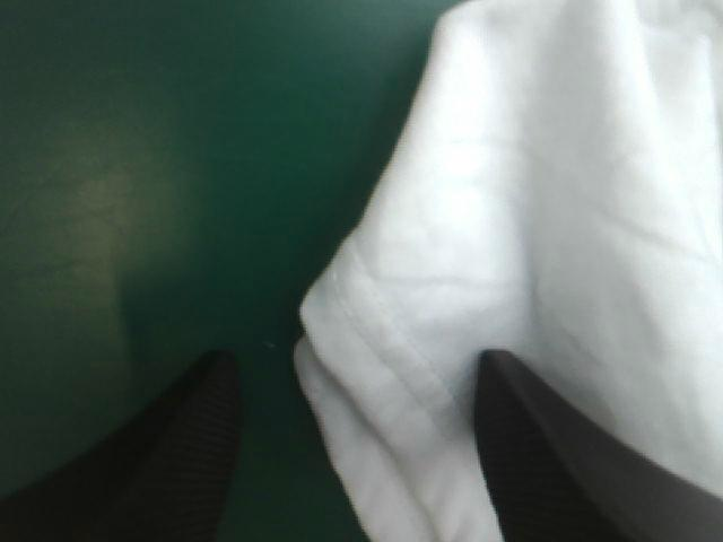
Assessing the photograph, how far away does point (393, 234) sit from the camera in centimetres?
10.8

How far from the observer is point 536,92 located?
10.8cm

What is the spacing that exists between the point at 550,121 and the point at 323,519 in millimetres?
105

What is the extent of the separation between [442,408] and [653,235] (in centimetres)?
5.4

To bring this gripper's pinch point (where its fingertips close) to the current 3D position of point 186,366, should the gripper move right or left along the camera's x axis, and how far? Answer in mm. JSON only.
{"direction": "left", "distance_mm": 39}

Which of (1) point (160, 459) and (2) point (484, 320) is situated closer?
(1) point (160, 459)

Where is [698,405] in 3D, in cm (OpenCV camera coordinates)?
(6.8, 3.3, 11.2)

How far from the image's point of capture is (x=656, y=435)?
11.6 centimetres

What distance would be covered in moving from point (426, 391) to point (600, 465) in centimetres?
4.5

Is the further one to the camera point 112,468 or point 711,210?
point 711,210

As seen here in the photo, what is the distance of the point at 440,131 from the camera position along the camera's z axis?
0.11m

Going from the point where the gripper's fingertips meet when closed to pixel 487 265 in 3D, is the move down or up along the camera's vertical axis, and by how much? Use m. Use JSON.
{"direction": "up", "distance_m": 0.027}

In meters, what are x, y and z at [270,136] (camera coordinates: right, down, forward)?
(-0.017, -0.021, 0.109)

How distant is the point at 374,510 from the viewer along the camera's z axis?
0.13 metres

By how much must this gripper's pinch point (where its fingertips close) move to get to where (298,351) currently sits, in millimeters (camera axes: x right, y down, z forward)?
(-14, -8, 1)

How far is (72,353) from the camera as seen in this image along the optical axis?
0.397 feet

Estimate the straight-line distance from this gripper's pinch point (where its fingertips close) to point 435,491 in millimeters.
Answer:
29

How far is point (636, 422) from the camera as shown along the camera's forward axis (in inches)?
4.57

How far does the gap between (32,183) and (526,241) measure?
0.324 ft

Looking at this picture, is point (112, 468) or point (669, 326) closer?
point (112, 468)

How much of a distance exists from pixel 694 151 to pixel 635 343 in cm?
3.9

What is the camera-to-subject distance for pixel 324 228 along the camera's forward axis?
11.5 centimetres

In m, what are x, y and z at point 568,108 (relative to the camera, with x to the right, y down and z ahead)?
(0.040, -0.025, 0.106)

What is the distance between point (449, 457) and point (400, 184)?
62 millimetres

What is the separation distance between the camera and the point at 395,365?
0.11 m
